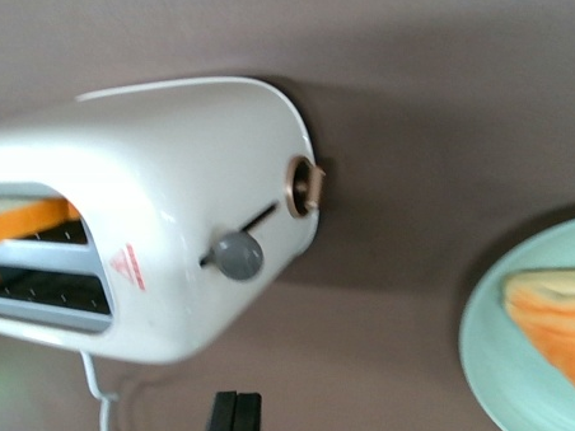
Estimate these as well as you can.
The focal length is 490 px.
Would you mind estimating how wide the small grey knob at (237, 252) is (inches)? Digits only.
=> 1
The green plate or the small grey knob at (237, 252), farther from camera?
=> green plate
